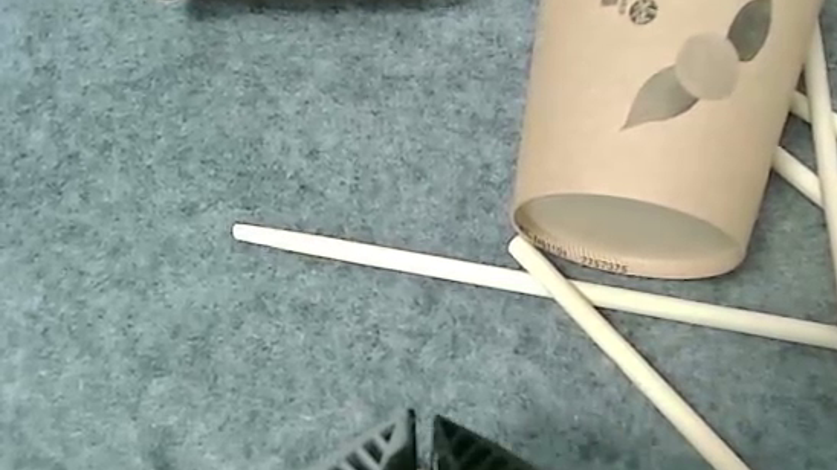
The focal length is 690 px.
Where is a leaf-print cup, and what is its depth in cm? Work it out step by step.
Location: (672, 103)
Edge pixels: (530, 83), (784, 120)
Span in pixels = √((784 - 530)² + (120 - 83)²) = 257 px
True span ≈ 5.2 cm
Depth = focal length × true span / span in pixels = 690 × 5.2 / 257 = 14.0 cm
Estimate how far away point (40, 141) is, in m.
0.20
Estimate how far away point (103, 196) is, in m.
0.19
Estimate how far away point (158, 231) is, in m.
0.19
